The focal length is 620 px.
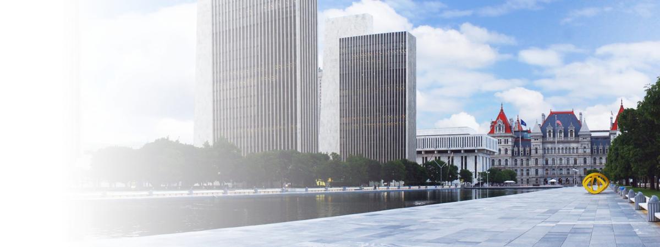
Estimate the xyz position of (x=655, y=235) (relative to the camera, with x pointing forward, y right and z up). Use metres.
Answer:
(21.92, 11.43, -3.95)

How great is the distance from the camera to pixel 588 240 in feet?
69.6

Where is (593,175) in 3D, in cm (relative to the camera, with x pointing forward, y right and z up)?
(7538, 3186, -628)

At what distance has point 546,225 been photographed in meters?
27.7

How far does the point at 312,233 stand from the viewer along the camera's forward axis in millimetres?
23578

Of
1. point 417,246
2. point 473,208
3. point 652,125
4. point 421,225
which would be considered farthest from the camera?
point 652,125

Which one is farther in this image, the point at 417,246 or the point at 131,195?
the point at 131,195

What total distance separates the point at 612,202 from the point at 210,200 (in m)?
43.3

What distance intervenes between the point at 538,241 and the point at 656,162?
52.3 meters

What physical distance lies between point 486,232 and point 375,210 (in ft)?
83.5

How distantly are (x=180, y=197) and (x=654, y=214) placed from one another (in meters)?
58.7

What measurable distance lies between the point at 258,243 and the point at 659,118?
40598 millimetres

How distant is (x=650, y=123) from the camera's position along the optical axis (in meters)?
66.2

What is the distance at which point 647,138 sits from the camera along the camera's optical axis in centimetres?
6788

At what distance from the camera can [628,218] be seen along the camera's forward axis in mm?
30188

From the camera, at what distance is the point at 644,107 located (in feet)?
164

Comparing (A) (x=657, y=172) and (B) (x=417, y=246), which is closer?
(B) (x=417, y=246)

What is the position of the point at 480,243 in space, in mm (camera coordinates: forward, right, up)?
(20609, 4988, -3988)

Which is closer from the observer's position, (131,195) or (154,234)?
(154,234)

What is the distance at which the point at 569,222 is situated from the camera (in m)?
29.5

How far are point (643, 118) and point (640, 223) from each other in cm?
4341

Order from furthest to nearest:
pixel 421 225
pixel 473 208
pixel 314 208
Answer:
pixel 314 208 → pixel 473 208 → pixel 421 225

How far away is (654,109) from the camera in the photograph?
159 ft
